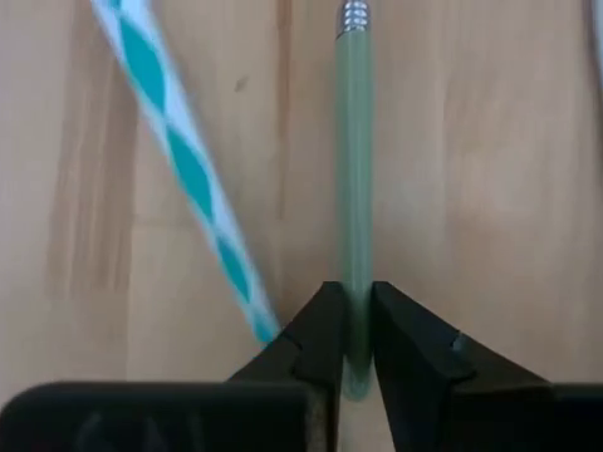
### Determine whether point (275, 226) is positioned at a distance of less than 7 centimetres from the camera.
No

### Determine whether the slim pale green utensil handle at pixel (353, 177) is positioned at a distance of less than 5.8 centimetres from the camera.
No

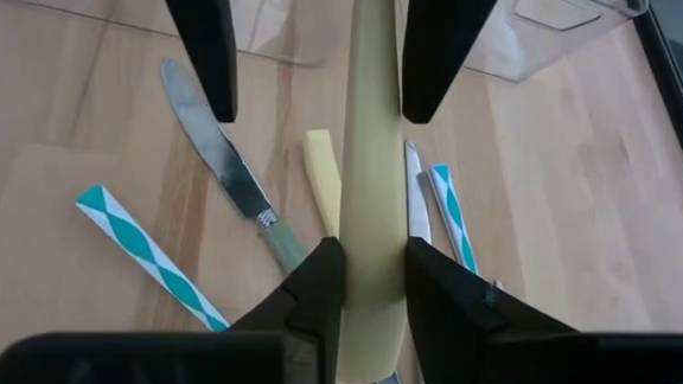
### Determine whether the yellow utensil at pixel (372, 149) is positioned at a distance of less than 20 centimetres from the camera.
Yes

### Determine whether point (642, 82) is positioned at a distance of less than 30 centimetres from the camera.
No

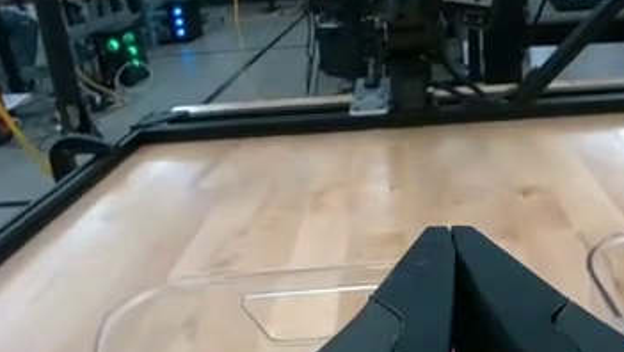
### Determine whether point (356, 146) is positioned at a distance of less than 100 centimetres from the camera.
Yes

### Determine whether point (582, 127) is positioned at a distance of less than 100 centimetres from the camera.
Yes

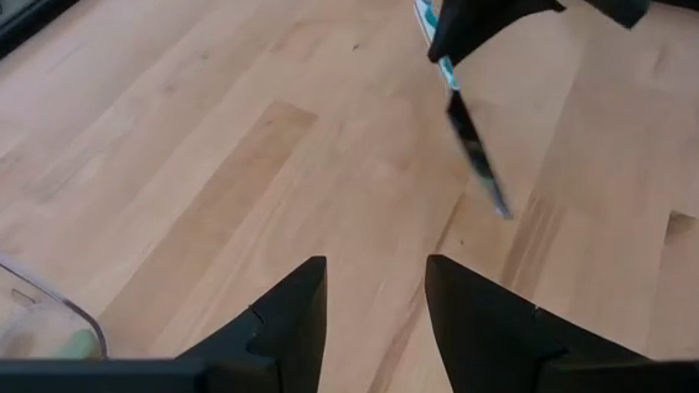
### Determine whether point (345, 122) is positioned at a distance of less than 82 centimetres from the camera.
Yes

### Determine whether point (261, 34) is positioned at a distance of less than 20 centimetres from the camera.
No

